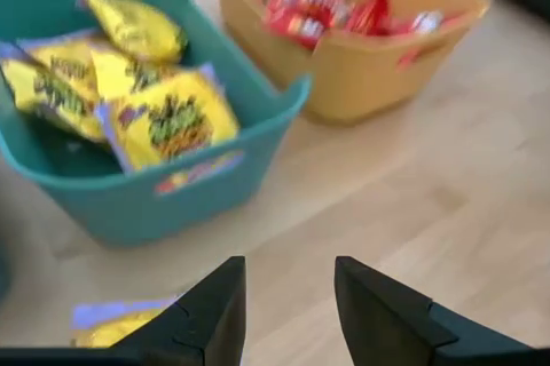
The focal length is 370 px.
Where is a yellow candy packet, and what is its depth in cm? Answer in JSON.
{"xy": [44, 96], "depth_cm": 20.4}
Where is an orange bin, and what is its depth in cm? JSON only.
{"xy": [364, 78], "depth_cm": 23.5}
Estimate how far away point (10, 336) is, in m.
0.184
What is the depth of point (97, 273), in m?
0.206
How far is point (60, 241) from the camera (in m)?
0.213
